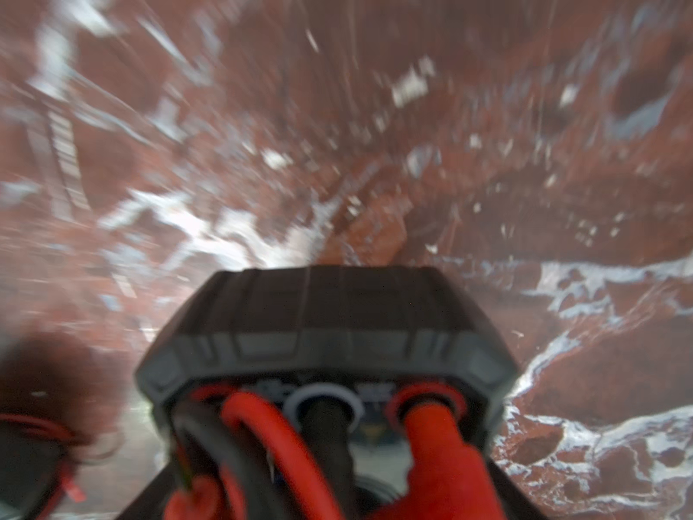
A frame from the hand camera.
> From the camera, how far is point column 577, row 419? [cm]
15.0 centimetres
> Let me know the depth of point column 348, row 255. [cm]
11.9 centimetres
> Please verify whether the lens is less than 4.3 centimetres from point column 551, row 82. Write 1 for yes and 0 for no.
0
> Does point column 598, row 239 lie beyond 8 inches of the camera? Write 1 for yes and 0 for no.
0
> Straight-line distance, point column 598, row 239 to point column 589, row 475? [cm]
12.7 centimetres
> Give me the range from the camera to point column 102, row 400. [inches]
5.8 inches
